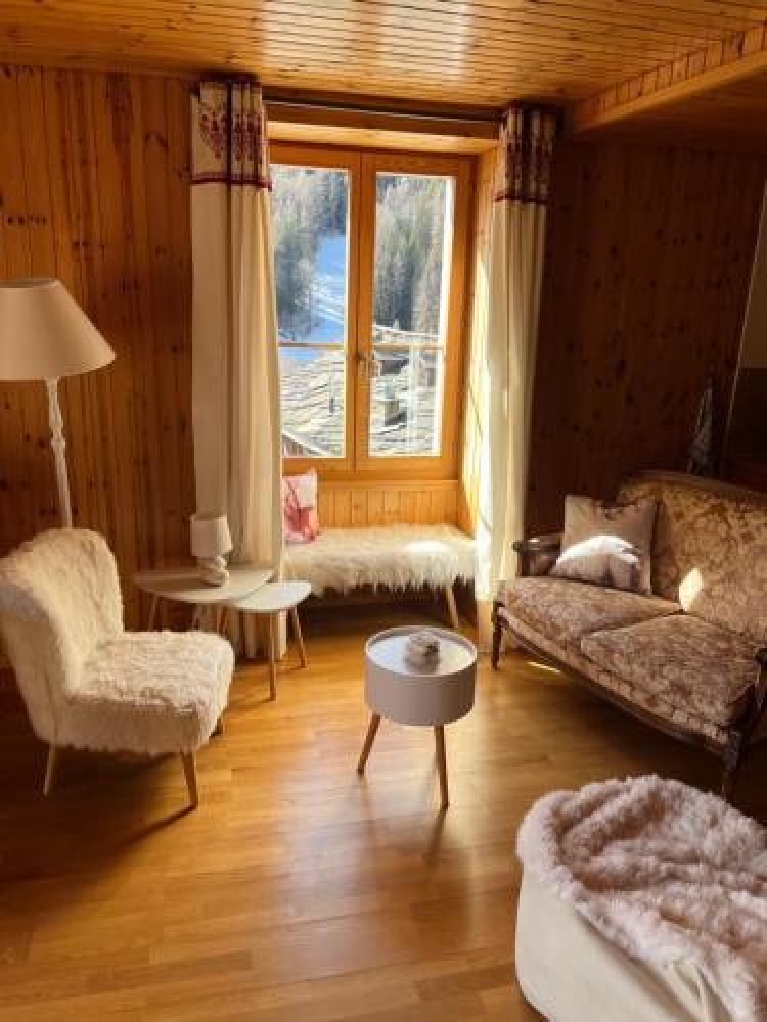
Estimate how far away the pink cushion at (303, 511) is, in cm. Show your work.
Edges: (299, 473), (302, 542)
True span ≈ 34.1 cm
Span in the image = sqrt((302 - 299)^2 + (542 - 473)^2) = 69 px
Focal length ≈ 750 px
Depth = focal length * true span / span in the image = 750 * 34.1 / 69 = 370.7 cm
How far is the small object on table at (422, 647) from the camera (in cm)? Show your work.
Edges: (423, 629), (423, 664)
True span ≈ 11.5 cm
Span in the image = 664 - 629 = 35 px
Depth = focal length * true span / span in the image = 750 * 11.5 / 35 = 246.4 cm
